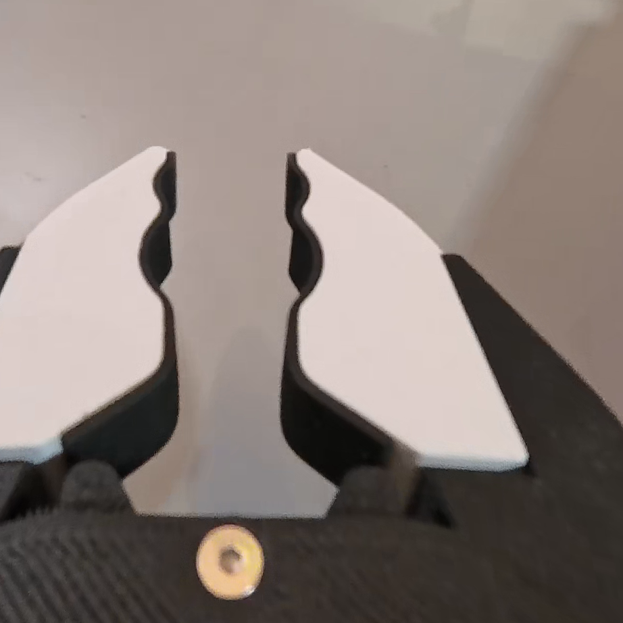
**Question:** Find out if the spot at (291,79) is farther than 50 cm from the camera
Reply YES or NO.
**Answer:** NO

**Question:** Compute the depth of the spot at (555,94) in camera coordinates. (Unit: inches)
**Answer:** 10.2

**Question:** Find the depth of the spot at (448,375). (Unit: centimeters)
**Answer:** 8.1

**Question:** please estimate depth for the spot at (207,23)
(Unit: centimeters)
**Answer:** 27.8

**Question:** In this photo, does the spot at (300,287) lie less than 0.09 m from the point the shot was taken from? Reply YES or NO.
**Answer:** NO

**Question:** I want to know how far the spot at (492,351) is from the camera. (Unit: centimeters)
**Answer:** 8.5

